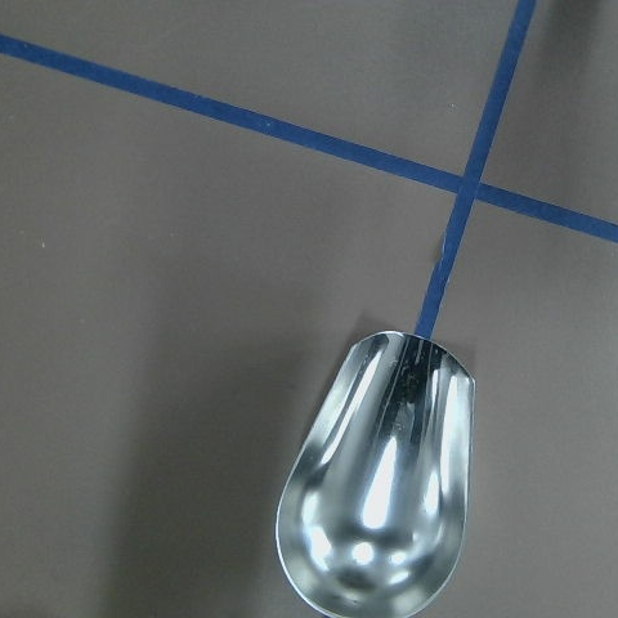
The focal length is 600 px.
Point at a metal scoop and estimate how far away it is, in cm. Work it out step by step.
Pixel: (375, 496)
Edges: (294, 467), (467, 485)
Span in the image = sqrt((467 - 294)^2 + (485 - 467)^2) = 174 px
True span ≈ 9.4 cm
Distance = focal length * true span / span in the image = 600 * 9.4 / 174 = 32.4 cm
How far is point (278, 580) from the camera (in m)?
0.34
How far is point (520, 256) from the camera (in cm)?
34.0
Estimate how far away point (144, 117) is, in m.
0.33
